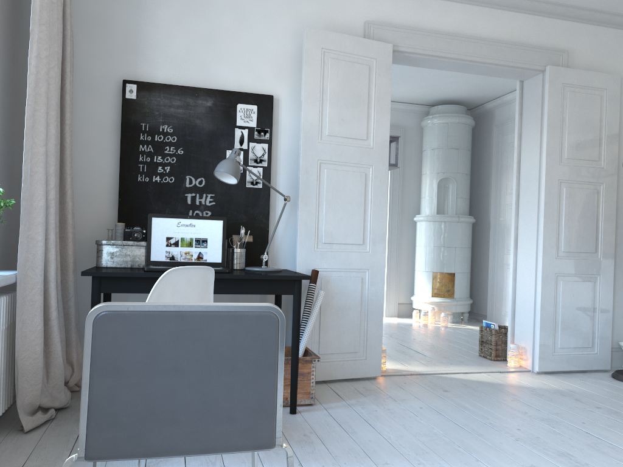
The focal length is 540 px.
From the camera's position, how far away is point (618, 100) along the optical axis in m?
4.25

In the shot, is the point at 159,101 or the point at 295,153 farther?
the point at 295,153

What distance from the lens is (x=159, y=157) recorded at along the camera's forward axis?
11.1 feet

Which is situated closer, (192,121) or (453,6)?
(192,121)

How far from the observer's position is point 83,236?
11.0 feet

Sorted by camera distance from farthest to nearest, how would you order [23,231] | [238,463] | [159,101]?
[159,101]
[23,231]
[238,463]

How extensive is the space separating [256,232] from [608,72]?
10.3 ft

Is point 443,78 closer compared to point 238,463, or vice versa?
point 238,463

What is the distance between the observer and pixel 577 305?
13.7 feet

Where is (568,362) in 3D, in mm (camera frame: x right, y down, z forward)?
(1980, 920, 4156)

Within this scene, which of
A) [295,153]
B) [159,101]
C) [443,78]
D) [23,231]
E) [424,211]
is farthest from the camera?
[424,211]

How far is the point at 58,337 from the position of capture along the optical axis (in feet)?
8.83

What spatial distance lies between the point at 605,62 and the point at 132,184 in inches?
148

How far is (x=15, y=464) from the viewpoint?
218 cm

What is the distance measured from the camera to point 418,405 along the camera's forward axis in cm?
319

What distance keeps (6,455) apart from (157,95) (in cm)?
216

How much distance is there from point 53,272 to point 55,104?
2.71 feet

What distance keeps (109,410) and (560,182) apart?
12.7 ft

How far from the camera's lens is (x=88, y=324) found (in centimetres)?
112

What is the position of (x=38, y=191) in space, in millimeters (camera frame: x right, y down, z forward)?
(-1288, -246, 2541)

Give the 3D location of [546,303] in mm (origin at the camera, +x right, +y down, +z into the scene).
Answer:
(1783, 459, 4102)

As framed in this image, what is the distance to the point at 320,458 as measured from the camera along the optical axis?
2343mm

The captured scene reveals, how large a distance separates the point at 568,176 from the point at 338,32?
2062 millimetres
